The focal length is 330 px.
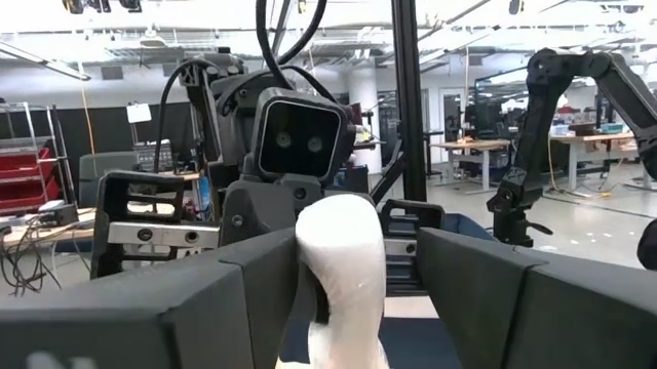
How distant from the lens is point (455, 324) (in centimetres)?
8.8

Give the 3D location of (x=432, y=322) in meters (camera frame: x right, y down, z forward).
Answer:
(0.098, 0.130, 0.318)

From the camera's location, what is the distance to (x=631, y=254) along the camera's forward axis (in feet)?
7.962

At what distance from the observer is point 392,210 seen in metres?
0.229

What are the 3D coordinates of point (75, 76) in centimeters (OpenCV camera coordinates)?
(-331.6, -144.0, 425.9)

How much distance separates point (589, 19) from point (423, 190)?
582.2 centimetres

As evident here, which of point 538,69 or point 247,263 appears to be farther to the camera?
point 538,69

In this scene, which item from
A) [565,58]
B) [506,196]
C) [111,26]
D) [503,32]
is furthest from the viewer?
[503,32]

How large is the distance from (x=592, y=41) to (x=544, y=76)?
5.678m

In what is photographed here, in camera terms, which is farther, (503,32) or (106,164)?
(503,32)

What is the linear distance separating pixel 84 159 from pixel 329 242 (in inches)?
125.70

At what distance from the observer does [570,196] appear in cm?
409.7

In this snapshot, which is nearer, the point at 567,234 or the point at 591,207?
the point at 567,234

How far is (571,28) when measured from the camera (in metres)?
4.774

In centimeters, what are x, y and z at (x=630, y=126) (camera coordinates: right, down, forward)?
(46.0, -9.3, 50.4)

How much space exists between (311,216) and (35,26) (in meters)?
5.599

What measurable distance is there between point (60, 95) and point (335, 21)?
3.672 metres

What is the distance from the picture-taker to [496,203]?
0.709m

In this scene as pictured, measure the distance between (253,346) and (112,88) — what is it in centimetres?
537.2

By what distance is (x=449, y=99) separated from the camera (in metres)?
5.081

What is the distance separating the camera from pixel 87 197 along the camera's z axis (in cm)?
234.6

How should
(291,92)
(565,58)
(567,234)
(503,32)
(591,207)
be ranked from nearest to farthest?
(291,92) < (565,58) < (567,234) < (591,207) < (503,32)

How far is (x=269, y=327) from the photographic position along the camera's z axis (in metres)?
0.076
